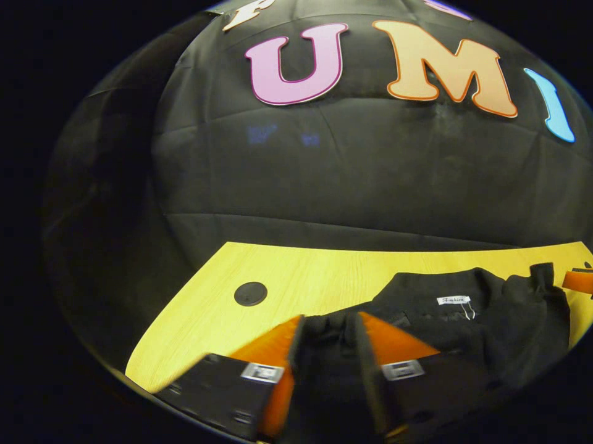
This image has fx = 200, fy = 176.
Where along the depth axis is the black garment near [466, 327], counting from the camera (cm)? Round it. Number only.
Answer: 12
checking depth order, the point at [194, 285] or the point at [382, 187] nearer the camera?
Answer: point at [194, 285]
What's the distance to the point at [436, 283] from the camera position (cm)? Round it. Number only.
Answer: 21
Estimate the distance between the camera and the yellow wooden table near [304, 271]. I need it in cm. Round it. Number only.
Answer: 30
